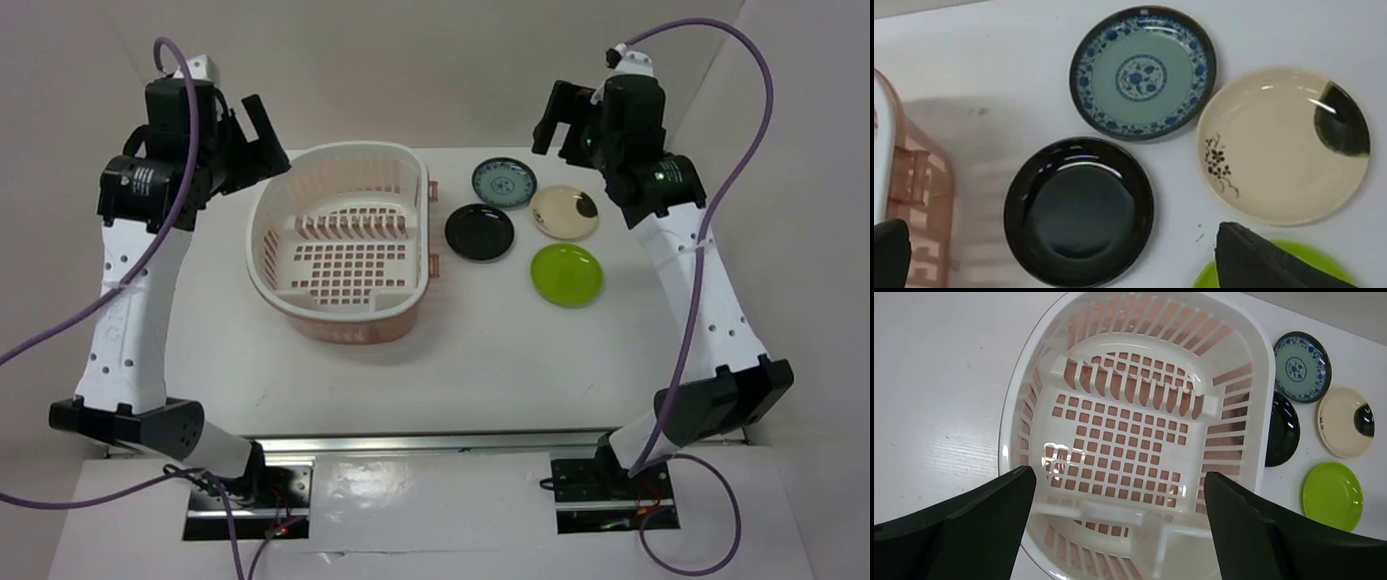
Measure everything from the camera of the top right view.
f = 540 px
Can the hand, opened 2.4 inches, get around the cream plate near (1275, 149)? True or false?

false

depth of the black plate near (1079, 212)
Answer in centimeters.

Its depth is about 52.9 centimeters.

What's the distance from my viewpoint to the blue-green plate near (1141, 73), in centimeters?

Somewhere near 56.2 centimeters.

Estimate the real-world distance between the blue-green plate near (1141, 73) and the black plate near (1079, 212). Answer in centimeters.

16.0 centimeters or so.

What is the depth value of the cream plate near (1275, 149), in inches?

19.8 inches, roughly.

